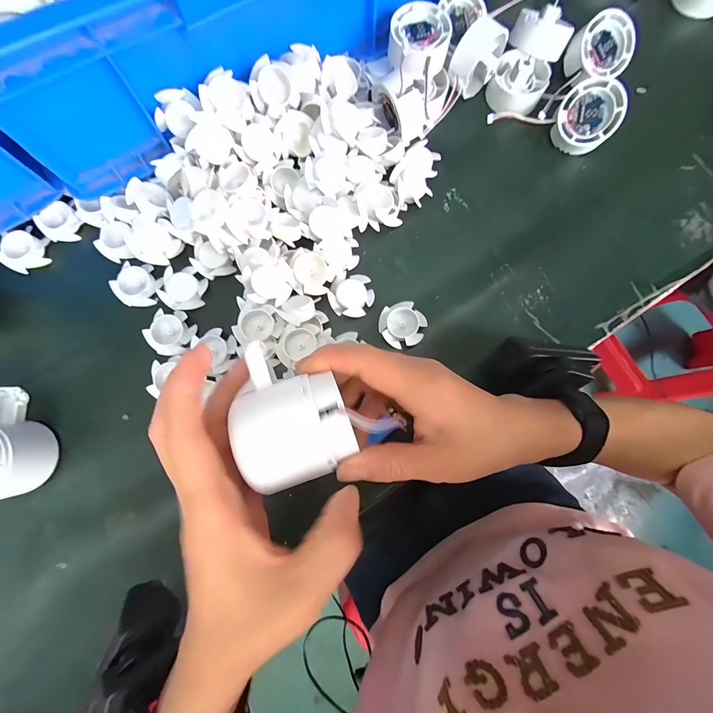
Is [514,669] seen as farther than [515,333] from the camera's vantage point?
No

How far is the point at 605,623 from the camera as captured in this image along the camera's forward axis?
0.184 metres

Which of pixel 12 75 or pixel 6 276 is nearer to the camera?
pixel 12 75

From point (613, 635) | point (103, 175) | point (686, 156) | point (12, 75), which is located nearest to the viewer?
point (613, 635)

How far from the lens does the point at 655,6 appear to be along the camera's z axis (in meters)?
0.355

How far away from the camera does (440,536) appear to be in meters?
0.404

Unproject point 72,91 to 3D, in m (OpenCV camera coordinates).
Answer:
(-0.198, -0.184, 0.224)

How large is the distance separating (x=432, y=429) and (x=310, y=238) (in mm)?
206

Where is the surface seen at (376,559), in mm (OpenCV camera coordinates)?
(25, 251, 397)

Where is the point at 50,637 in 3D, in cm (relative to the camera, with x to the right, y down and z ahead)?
(-23.6, 21.7, 24.8)

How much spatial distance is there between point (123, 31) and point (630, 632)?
467mm

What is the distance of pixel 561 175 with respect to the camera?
32.9 cm

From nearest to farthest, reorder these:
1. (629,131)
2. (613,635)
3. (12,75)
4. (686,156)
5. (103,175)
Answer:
(613,635), (12,75), (103,175), (686,156), (629,131)

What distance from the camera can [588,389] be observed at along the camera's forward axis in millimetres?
1032

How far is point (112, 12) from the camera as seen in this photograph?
0.203 metres

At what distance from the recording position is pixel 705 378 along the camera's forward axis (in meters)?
0.742

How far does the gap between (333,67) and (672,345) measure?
1346 mm

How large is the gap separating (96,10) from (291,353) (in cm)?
25.0

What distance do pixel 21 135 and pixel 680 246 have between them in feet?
1.831

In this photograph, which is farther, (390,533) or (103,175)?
(390,533)

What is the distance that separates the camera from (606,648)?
6.88 inches

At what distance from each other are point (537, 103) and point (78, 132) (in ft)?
1.345

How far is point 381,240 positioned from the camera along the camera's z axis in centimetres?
31.0
